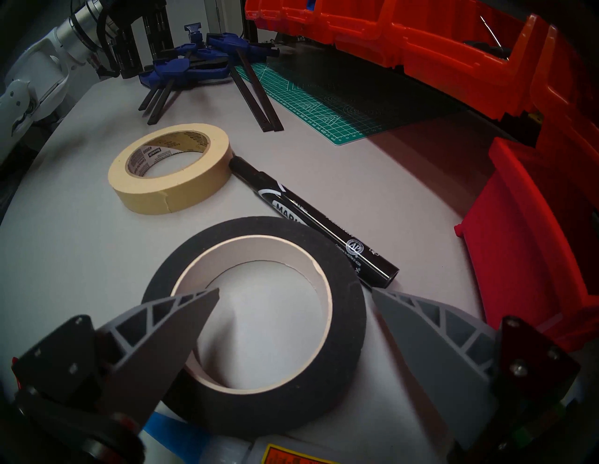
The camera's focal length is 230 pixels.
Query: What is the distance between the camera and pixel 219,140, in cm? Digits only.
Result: 20.7
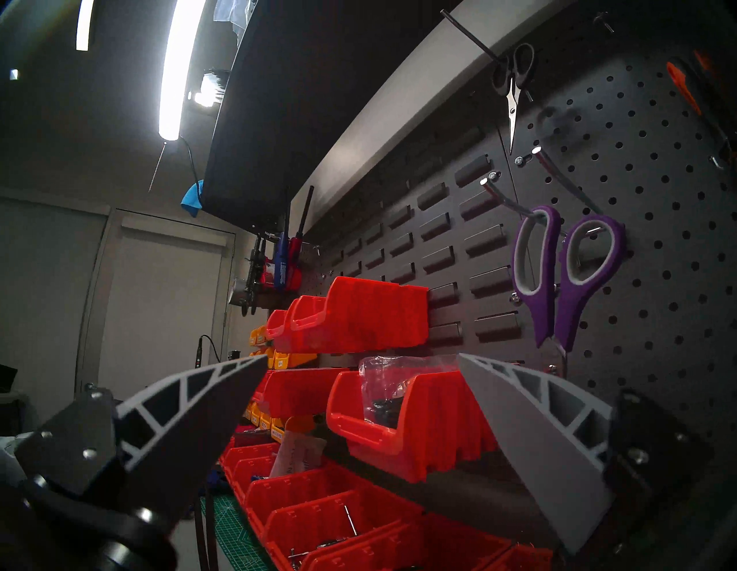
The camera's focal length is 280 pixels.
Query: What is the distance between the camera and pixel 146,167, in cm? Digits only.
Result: 226.6
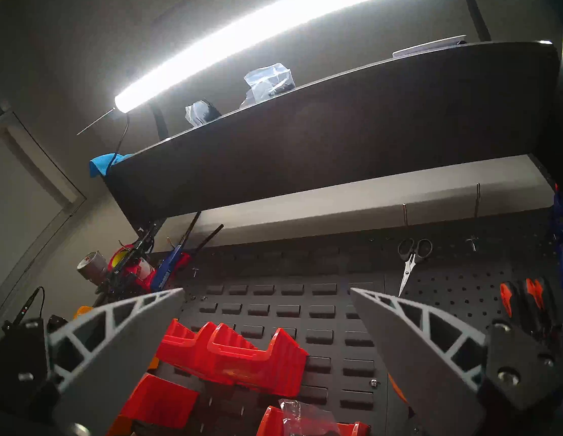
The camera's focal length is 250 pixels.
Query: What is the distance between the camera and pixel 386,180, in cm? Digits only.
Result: 86.5
